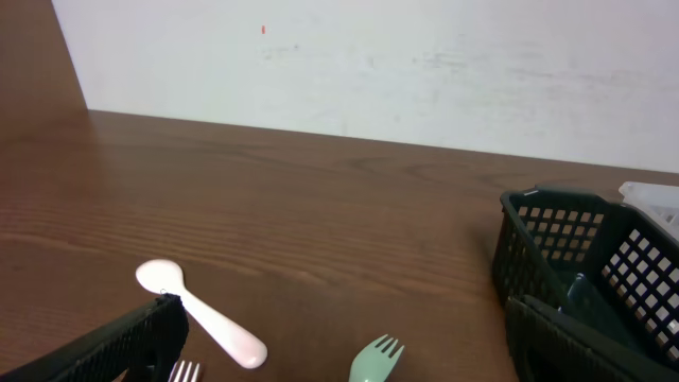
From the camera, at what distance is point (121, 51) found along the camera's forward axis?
0.589 metres

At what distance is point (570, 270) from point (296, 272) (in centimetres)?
27.9

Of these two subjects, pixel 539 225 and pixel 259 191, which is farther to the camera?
pixel 259 191

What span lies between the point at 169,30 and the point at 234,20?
4.57 inches

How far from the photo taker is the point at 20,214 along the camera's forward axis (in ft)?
1.237

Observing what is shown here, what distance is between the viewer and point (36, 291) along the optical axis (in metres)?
0.292

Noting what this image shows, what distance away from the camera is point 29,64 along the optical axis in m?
0.541

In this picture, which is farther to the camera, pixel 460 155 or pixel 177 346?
pixel 460 155

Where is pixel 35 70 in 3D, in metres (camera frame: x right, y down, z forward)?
(-0.496, -0.196, 0.551)

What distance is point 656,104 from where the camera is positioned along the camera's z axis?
0.543 metres

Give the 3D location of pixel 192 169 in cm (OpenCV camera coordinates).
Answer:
(-21.2, -3.2, 48.8)

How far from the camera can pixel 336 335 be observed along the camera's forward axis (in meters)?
0.277

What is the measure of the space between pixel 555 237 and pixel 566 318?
313 mm

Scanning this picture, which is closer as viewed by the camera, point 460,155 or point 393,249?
point 393,249

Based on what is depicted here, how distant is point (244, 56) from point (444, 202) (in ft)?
1.306

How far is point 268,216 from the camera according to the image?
406 millimetres

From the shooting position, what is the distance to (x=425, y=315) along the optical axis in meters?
0.301

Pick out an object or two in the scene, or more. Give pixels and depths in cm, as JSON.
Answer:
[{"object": "white spoon", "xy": [203, 319], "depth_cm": 27.8}, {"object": "green fork", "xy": [373, 359], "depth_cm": 25.0}]
